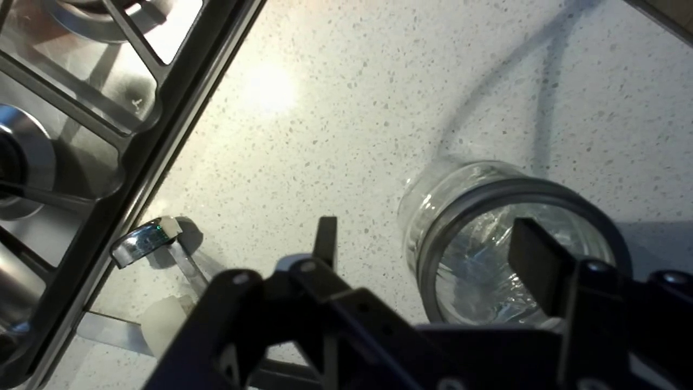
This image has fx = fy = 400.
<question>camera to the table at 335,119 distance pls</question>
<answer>33 cm.</answer>
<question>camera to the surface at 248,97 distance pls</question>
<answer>34 cm.</answer>
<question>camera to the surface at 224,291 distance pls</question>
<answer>11 cm.</answer>
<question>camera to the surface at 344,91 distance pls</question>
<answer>33 cm.</answer>
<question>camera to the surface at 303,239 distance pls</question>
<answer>35 cm.</answer>
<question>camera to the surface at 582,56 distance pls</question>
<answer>31 cm.</answer>
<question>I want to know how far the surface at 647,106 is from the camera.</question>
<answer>31 cm.</answer>
